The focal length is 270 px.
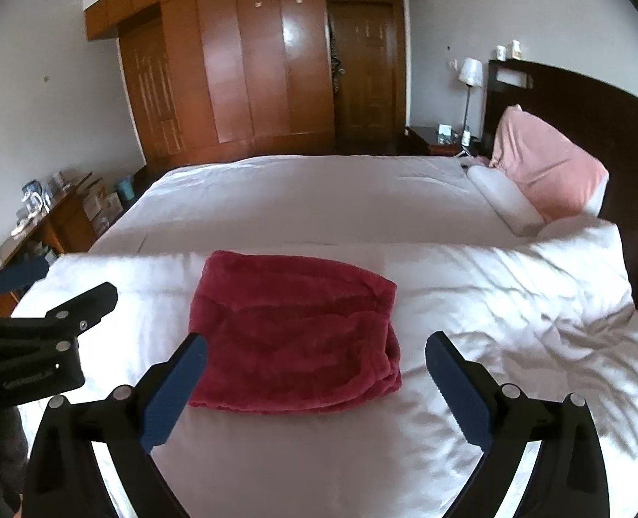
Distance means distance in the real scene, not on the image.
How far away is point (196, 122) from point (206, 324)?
277.7 centimetres

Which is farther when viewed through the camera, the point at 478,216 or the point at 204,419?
the point at 478,216

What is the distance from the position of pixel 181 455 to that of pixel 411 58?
3.552m

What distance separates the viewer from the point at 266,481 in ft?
0.887

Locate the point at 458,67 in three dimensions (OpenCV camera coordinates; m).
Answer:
(1.075, -1.460, 1.490)

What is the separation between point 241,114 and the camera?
2371 mm

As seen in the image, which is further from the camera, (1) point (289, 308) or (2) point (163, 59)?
(2) point (163, 59)

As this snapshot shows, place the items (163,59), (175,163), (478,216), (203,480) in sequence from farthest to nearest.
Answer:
(175,163) > (163,59) > (478,216) > (203,480)

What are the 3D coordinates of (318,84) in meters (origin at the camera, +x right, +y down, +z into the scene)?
(0.004, -1.641, 2.175)

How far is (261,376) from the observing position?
1.084ft

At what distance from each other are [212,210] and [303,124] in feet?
5.937

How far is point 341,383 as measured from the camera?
0.313m

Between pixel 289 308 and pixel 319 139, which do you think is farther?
pixel 319 139

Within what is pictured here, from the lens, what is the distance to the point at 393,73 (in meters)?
2.629

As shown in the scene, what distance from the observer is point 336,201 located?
3.508 feet

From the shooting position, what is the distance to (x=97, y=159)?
2.238 metres

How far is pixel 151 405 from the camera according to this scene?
0.063m

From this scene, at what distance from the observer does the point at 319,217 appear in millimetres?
982

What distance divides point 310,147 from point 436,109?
1.321 meters

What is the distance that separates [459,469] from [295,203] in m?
1.009

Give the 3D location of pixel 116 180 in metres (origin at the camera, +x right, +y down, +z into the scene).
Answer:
(-2.545, -0.995, 2.619)

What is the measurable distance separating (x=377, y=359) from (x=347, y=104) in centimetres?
332.9

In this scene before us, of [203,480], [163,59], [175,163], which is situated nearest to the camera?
[203,480]
